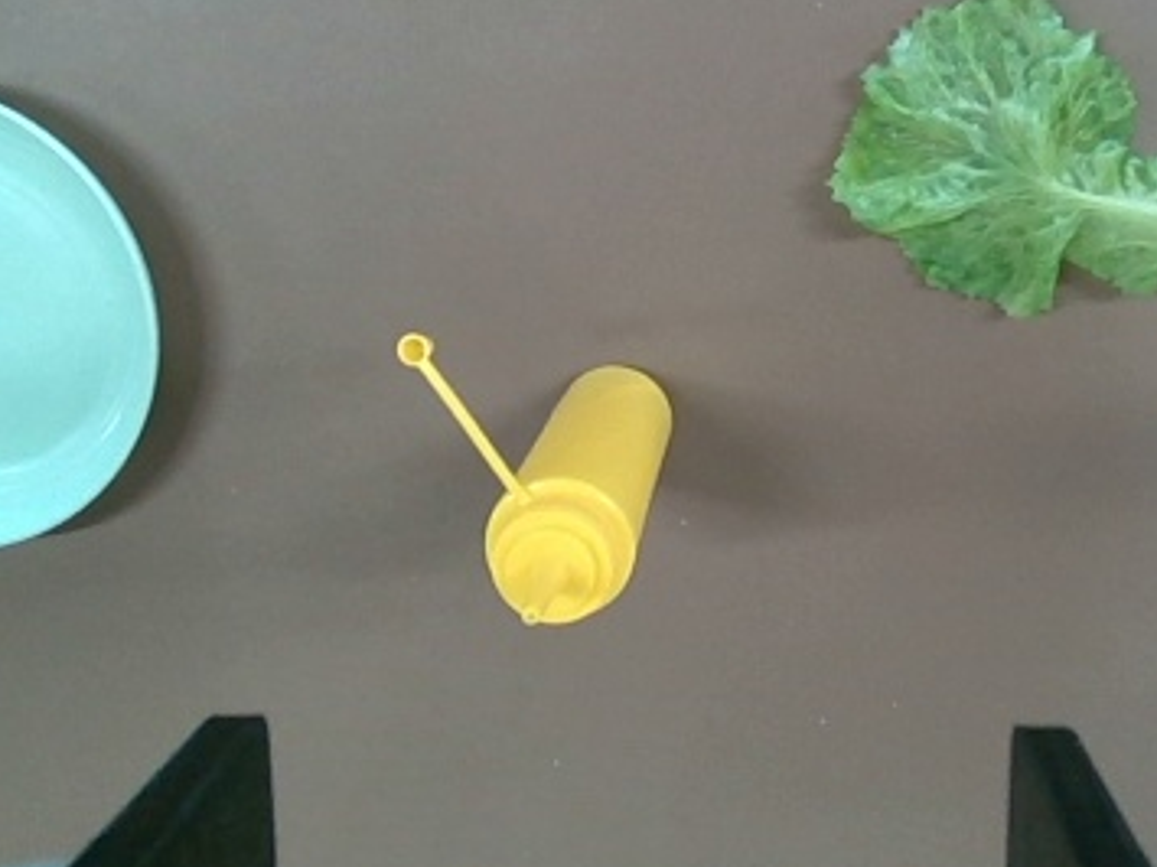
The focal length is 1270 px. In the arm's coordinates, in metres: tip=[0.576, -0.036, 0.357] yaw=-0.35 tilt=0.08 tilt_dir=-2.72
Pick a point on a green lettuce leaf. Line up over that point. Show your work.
Green lettuce leaf: at (992, 158)
Spot straight below the gripper: (750, 289)
Gap right in the picture: about 0.094 m
Gap up in the picture: about 0.054 m
Picture right, in the arm's axes = (cos(yaw), sin(yaw)) = (cos(-0.35), sin(-0.35)) = (0.939, -0.343)
Picture up, in the arm's axes = (-sin(yaw), cos(yaw)) = (0.343, 0.939)
Move = gap right * picture right + gap up * picture up = 0.094 * (0.939, -0.343) + 0.054 * (0.343, 0.939) = (0.107, 0.018) m
Target = tip + move = (0.576, -0.036) + (0.107, 0.018) = (0.683, -0.018) m
Length of the move = sqrt(0.107^2 + 0.018^2) = 0.109 m
Lined up before the move (within 0.02 m)? 0.109 >= 0.02, so no
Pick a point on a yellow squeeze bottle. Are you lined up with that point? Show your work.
Yellow squeeze bottle: at (571, 516)
Spot straight below the gripper: (750, 289)
Gap right in the picture: about -0.050 m
Gap up in the picture: about -0.046 m
Picture right, in the arm's axes = (cos(yaw), sin(yaw)) = (cos(-0.35), sin(-0.35)) = (0.939, -0.343)
Picture up, in the arm's axes = (-sin(yaw), cos(yaw)) = (0.343, 0.939)
Move = gap right * picture right + gap up * picture up = -0.050 * (0.939, -0.343) + (-0.046) * (0.343, 0.939) = (-0.063, -0.026) m
Target = tip + move = (0.576, -0.036) + (-0.063, -0.026) = (0.513, -0.062) m
Length of the move = sqrt((-0.063)^2 + (-0.026)^2) = 0.068 m
Lined up (within 0.02 m)? 0.068 >= 0.02, so no
